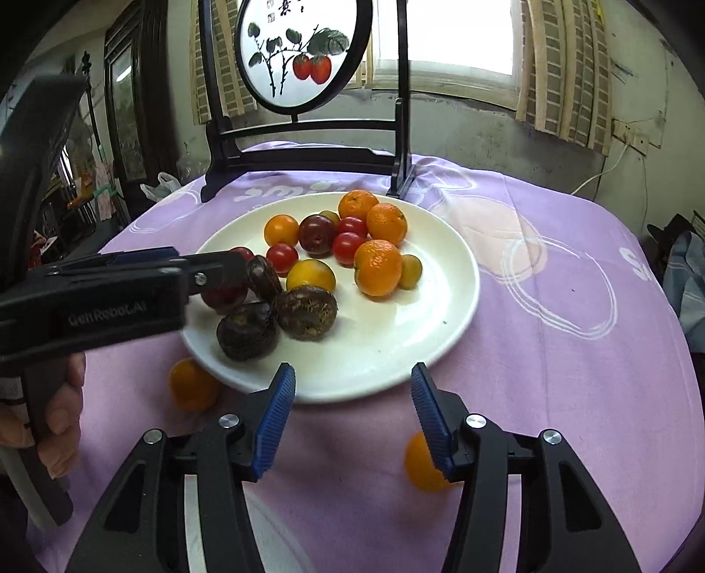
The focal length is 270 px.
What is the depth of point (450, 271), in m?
0.224
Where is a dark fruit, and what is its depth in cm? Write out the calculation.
Pixel: (307, 311)
Opposite edges: (276, 313), (336, 313)
Apparent size = 336 - 276 = 60 px
Physical size ~ 4.2 cm
Depth = focal length * physical size / apparent size = 270 * 4.2 / 60 = 18.9 cm
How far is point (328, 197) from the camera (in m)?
0.304
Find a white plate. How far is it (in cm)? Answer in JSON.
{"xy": [373, 347], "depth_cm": 18.6}
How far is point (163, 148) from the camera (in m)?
1.038
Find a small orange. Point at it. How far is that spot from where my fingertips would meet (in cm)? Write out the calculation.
Where the fingertips would meet: pixel (356, 374), depth ~ 12.9 cm
Small orange: pixel (378, 265), depth ~ 19.6 cm
Ahead = object depth - fingertip depth = 19.6 - 12.9 = 6.7 cm
Right of the fingertips ~ 1.6 cm
Down from the fingertips ~ -6.2 cm
Total distance = sqrt(ahead**2 + right**2 + down**2) = sqrt(6.7**2 + 1.6**2 + (-6.2)**2) = 9.3 cm
